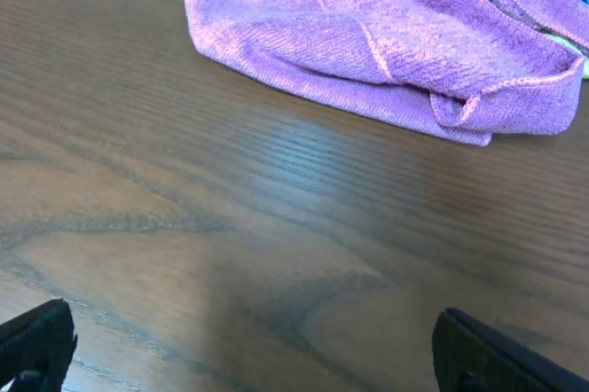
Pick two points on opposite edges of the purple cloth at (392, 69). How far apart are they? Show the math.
Real span ≈ 16.9 cm
Opposite edges: (237, 69), (581, 69)
Span in the image = 581 - 237 = 344 px
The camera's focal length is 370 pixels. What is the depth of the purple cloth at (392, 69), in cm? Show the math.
Distance = focal length × real span / span in the image = 370 × 16.9 / 344 = 18.2 cm
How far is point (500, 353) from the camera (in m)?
0.071
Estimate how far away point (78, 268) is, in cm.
17.3
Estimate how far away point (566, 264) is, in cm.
18.5
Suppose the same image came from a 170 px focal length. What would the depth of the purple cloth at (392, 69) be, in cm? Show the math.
Distance = focal length × real span / span in the image = 170 × 16.9 / 344 = 8.4 cm
